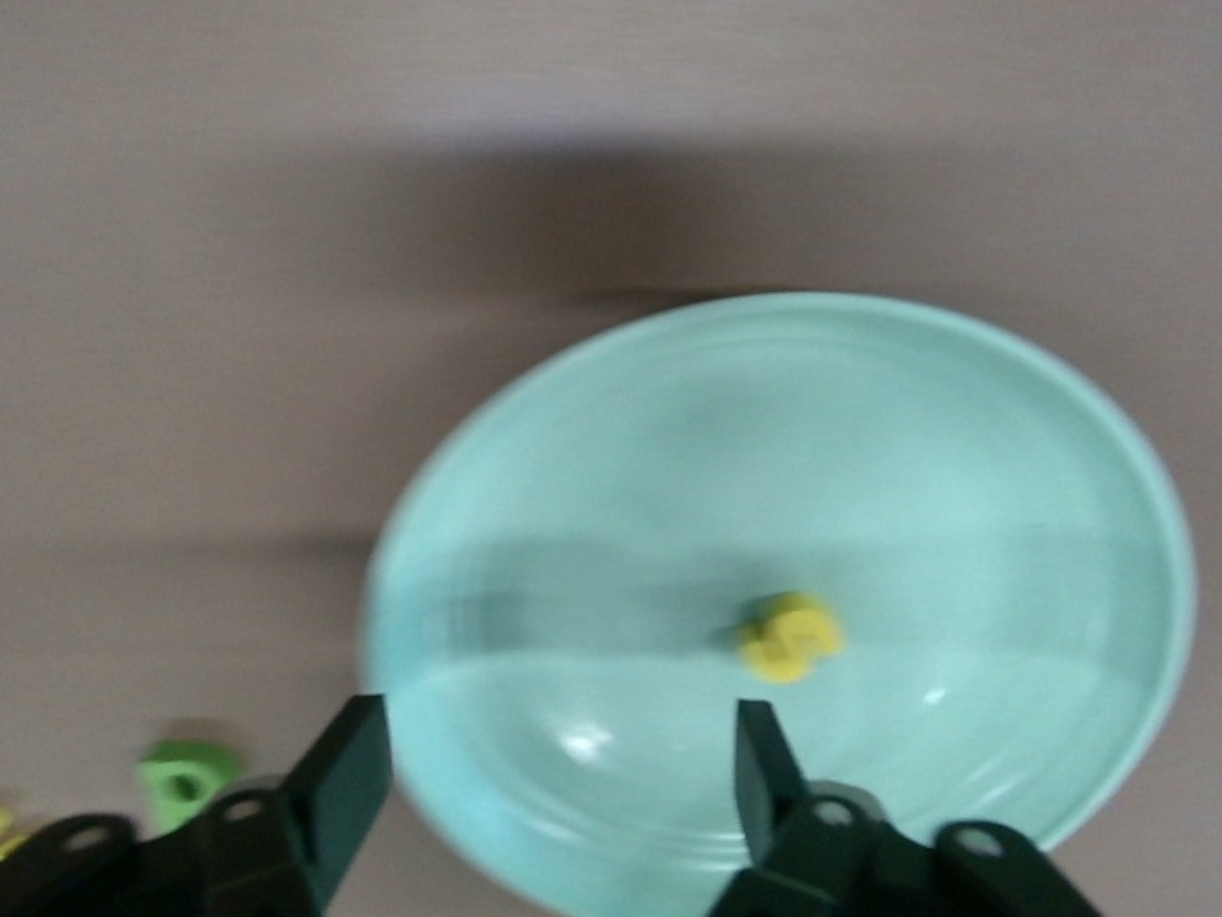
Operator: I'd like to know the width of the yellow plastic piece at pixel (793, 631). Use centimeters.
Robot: 2.6
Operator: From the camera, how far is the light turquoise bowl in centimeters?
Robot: 19.9
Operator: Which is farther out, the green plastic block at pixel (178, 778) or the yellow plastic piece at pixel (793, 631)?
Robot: green plastic block
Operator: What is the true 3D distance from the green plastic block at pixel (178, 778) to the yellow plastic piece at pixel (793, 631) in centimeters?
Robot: 19.4
